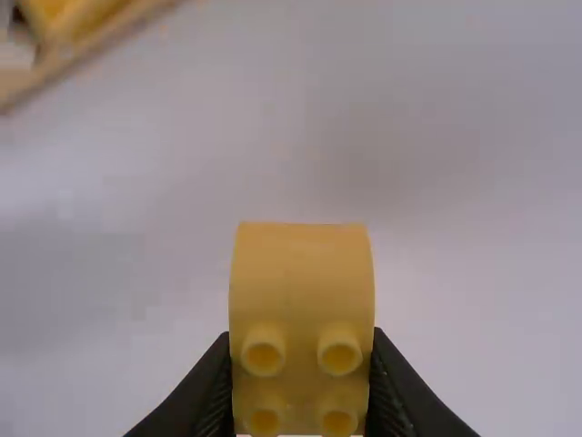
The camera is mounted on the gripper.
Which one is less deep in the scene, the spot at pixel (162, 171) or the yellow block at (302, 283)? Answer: yellow block at (302, 283)
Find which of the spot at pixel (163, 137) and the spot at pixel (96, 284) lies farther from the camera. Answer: spot at pixel (96, 284)
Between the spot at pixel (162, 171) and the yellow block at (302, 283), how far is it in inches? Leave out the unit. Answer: 5.6
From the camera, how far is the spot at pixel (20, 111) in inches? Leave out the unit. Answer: 7.7
